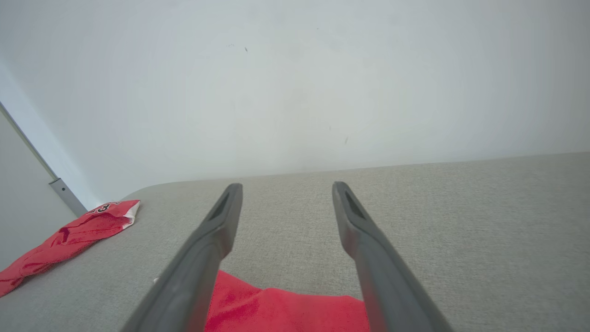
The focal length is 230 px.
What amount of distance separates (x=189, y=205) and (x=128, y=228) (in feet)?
0.394

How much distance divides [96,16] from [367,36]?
70.1 cm

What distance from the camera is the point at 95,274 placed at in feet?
1.055

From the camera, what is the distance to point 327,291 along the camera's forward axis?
211 mm

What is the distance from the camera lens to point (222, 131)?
0.624m

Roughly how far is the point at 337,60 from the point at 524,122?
38.1 cm

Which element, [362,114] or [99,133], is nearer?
[362,114]

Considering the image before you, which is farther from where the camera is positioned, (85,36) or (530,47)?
(85,36)

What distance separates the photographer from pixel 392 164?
1.742 feet

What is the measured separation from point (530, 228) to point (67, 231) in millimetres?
683

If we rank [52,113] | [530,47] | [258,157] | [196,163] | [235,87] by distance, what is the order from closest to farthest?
[530,47], [235,87], [258,157], [196,163], [52,113]

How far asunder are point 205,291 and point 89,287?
366 mm

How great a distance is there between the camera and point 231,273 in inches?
10.11

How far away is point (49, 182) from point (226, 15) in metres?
1.006

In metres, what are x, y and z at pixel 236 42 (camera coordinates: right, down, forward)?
(-0.134, -0.313, 0.498)

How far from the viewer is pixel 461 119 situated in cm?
44.4

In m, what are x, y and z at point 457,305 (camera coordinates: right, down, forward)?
(0.128, 0.098, 0.173)

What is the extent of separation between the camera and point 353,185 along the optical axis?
0.356 meters

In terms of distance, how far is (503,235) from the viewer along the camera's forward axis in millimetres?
214

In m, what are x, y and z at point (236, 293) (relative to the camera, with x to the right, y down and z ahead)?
(-0.053, 0.099, 0.200)

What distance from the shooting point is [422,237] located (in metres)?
0.236

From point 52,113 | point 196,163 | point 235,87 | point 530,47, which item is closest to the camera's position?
point 530,47

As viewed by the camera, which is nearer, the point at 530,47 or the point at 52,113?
the point at 530,47
